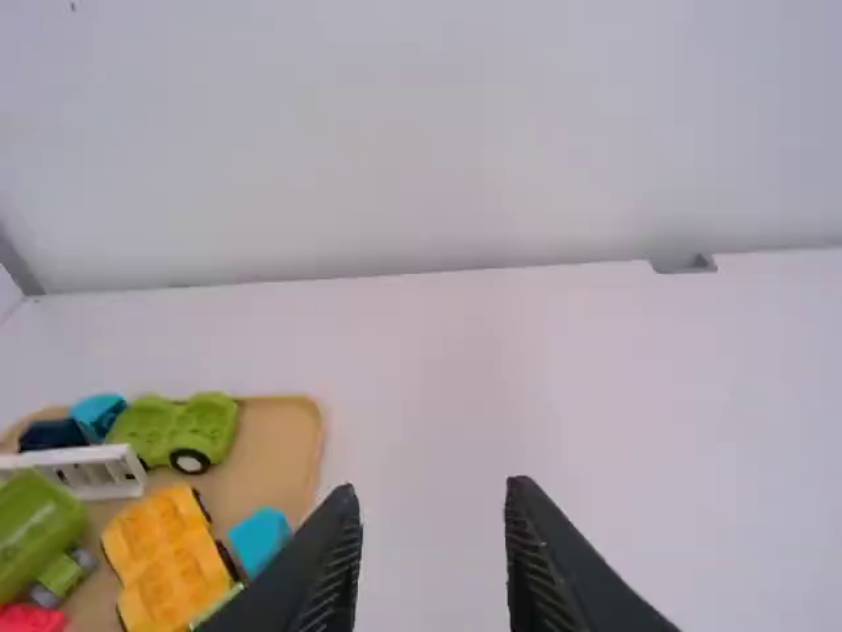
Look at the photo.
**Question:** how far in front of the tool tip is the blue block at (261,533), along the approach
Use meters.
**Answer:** 0.151m

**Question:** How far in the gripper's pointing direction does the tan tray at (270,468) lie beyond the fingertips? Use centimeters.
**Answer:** 22.6cm

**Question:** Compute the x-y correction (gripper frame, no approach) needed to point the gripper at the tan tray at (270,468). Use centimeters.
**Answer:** 12.2cm to the left, then 19.5cm down

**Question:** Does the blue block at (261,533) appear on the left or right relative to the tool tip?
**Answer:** left

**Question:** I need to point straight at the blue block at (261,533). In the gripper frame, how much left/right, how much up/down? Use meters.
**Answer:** 0.104m to the left, then 0.179m down

